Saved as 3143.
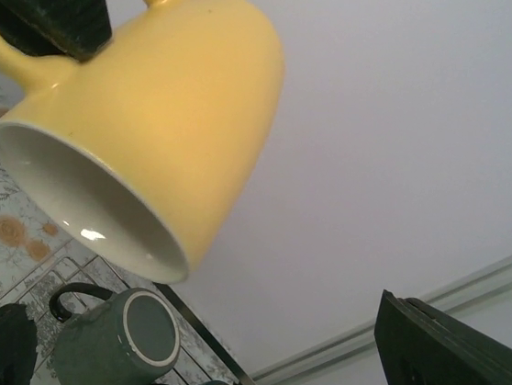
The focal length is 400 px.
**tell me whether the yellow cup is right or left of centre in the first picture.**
left

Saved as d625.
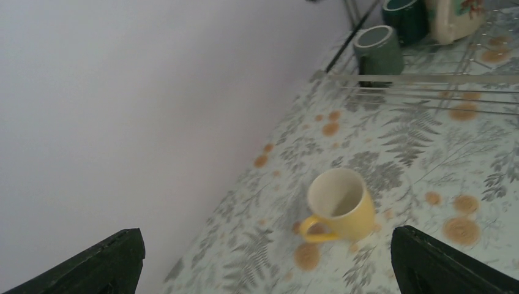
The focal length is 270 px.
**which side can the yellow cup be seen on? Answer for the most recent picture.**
right

